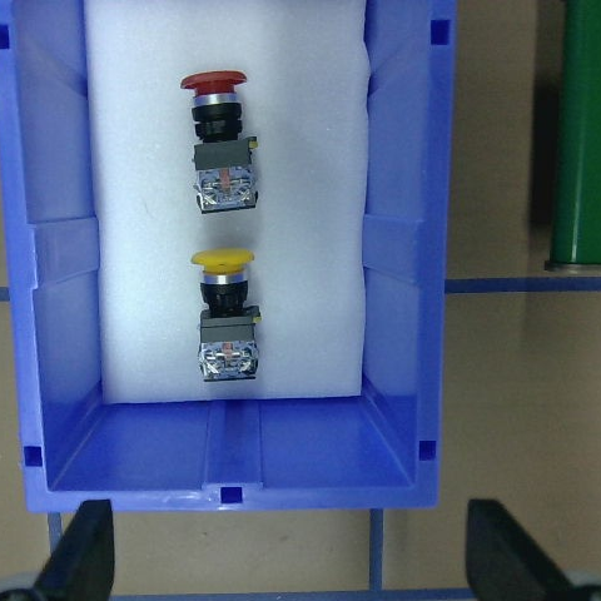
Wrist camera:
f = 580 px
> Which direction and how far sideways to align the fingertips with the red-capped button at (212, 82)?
left 3.5 centimeters
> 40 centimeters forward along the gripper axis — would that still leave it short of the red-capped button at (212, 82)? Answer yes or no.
no
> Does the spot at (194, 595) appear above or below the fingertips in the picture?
below
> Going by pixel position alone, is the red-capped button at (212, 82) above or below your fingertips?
above
